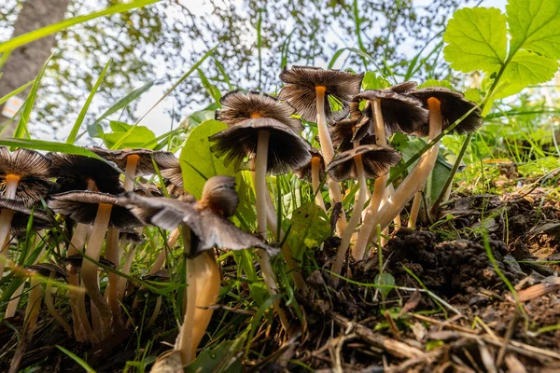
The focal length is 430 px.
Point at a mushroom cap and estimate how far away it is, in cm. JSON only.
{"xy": [196, 221], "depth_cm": 10.3}
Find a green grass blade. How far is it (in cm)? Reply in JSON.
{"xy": [164, 95], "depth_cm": 17.9}
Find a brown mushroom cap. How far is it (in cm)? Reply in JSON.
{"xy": [248, 141], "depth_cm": 13.7}
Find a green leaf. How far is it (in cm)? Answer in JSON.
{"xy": [86, 106], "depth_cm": 17.7}
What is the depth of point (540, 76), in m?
0.166
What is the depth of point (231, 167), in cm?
13.6
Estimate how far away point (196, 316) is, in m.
0.113
